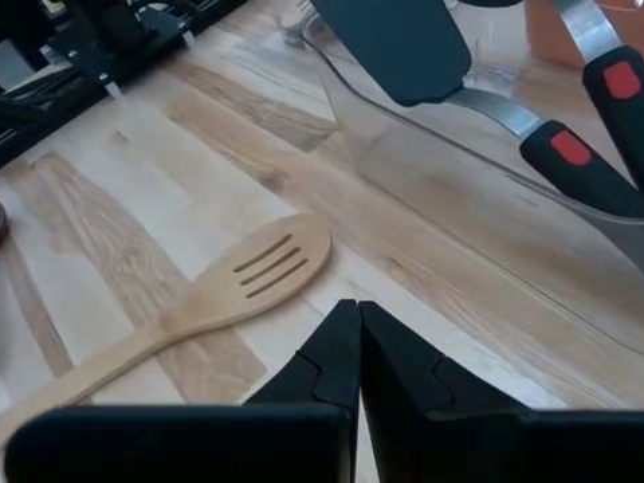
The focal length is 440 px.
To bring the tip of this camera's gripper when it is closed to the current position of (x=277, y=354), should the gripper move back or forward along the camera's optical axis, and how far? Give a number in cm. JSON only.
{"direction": "forward", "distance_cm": 14.0}

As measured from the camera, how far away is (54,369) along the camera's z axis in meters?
0.283

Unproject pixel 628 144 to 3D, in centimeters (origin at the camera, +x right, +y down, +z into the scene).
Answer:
(15.3, -4.9, 21.9)

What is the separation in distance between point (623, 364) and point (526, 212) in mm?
98

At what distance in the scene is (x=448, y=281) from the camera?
0.820ft

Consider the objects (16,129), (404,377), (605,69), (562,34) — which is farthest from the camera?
(16,129)

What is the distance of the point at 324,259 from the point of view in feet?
0.902

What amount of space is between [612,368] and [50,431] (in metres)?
0.233

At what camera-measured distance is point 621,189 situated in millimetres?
205

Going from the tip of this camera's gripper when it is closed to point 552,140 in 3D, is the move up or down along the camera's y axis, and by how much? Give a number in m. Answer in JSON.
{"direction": "up", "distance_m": 0.068}

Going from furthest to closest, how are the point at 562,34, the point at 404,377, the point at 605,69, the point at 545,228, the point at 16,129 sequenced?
the point at 16,129, the point at 562,34, the point at 545,228, the point at 605,69, the point at 404,377

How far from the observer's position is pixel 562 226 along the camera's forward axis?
253 mm

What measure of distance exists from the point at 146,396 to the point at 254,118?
0.817ft

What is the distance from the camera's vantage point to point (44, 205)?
1.311 ft

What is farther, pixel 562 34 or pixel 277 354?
pixel 562 34

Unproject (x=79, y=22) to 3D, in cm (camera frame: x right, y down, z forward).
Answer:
(-27.0, -24.5, 48.3)

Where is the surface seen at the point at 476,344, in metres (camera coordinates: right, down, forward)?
(0.079, 0.053, 0.225)

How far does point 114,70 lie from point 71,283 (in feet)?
0.890

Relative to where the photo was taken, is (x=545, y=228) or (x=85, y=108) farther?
(x=85, y=108)

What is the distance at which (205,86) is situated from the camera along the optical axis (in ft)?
1.481

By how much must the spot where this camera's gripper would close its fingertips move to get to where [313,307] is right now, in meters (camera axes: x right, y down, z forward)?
(-0.015, 0.021, 0.152)

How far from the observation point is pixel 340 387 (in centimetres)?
6.4

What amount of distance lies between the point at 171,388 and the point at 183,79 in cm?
34.9

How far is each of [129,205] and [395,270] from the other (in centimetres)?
23.4

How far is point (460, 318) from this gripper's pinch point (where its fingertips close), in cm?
14.3

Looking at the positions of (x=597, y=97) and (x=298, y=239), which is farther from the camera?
(x=298, y=239)

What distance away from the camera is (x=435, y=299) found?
0.245 m
